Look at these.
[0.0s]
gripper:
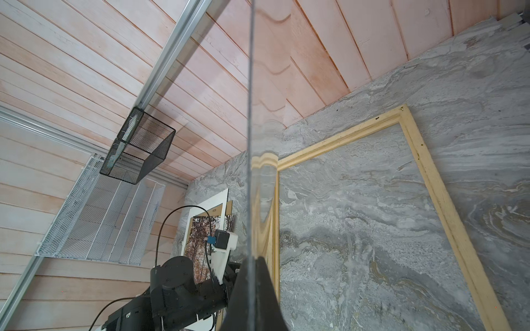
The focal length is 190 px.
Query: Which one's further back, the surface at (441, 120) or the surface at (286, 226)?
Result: The surface at (286, 226)
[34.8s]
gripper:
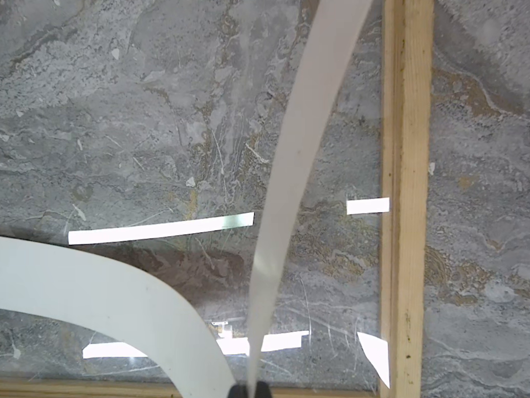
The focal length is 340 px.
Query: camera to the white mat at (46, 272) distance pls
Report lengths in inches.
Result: Around 9.0 inches
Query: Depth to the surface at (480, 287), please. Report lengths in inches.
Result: Around 8.3 inches
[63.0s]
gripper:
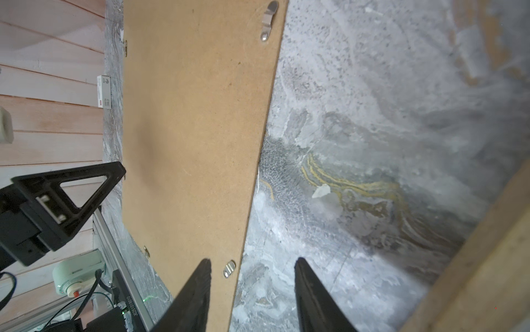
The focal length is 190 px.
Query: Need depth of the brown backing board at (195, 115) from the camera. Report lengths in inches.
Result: Around 7.6 inches
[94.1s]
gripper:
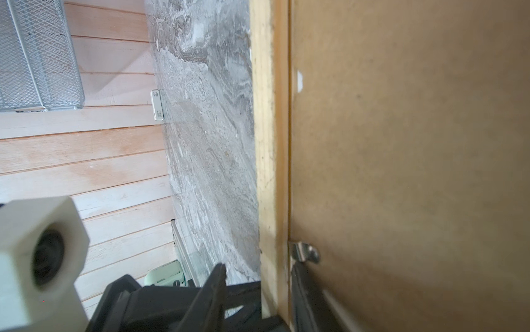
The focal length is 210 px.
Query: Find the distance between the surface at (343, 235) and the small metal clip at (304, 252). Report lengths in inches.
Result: Around 1.0 inches
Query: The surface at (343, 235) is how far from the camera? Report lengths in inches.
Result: Around 3.1 inches
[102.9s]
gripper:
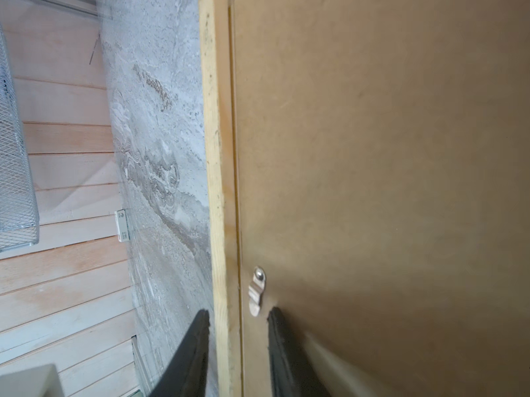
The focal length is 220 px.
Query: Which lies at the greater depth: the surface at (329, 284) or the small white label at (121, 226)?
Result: The small white label at (121, 226)
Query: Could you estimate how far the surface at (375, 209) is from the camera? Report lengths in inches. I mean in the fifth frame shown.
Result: Around 2.5 inches
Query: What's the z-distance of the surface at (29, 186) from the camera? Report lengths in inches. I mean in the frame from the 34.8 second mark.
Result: Around 8.8 inches
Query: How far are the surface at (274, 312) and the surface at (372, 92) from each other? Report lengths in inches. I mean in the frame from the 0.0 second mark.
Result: Around 19.3 inches
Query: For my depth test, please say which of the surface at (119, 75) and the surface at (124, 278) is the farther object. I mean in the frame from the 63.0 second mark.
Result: The surface at (124, 278)
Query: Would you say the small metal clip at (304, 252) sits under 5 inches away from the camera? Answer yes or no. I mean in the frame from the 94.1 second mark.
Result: Yes
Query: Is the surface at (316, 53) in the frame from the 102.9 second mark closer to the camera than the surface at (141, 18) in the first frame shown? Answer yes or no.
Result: Yes
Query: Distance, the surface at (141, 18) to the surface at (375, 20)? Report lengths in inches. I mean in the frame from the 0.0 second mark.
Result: Around 18.6 inches
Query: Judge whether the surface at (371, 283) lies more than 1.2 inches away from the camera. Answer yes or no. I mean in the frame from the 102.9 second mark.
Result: Yes
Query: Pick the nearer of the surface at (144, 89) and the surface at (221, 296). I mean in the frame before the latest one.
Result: The surface at (221, 296)
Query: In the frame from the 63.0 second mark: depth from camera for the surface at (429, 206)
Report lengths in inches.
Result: Around 3.4 inches
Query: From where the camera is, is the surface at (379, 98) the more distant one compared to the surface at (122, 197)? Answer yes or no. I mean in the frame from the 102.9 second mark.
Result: No
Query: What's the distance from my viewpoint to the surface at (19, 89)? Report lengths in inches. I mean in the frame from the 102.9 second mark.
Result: Around 13.7 inches
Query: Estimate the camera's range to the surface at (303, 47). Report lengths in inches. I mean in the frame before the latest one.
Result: Around 2.9 inches
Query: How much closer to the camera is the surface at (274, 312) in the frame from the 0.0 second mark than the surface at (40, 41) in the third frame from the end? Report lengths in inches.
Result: 11.6 inches
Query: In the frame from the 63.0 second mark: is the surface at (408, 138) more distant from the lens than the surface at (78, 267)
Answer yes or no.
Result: No
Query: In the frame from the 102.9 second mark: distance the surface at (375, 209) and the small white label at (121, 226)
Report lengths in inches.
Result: Around 17.7 inches
